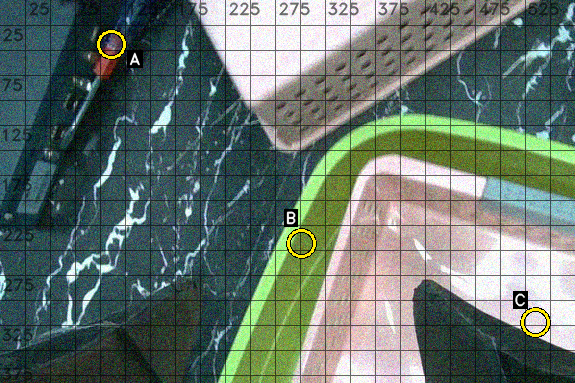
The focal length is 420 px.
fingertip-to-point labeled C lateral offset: Right: 14.9 cm.
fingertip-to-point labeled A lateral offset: Left: 17.1 cm.
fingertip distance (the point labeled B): 10.7 cm.
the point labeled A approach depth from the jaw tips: 27.6 cm.
